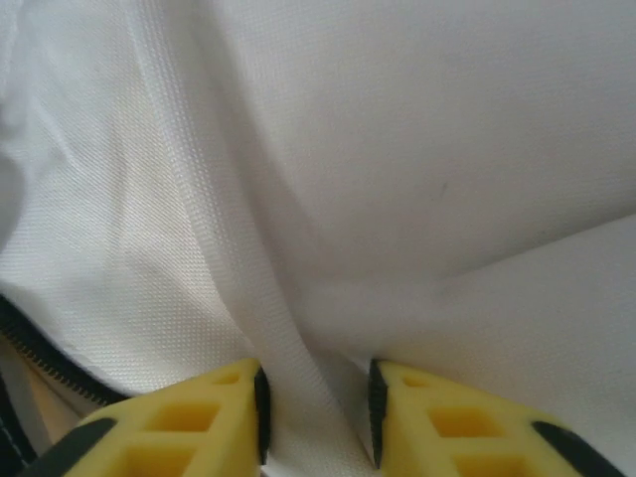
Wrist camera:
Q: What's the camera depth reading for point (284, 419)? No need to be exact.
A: 89 millimetres.
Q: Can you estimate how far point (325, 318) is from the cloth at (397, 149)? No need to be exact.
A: 47 millimetres.
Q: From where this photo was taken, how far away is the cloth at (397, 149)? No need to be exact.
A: 102 millimetres.
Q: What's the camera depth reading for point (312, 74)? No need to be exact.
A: 102 millimetres.
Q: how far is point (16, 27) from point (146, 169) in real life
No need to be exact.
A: 53 millimetres.
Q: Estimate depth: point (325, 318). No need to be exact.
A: 93 millimetres.
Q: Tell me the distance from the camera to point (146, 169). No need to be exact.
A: 107 millimetres.
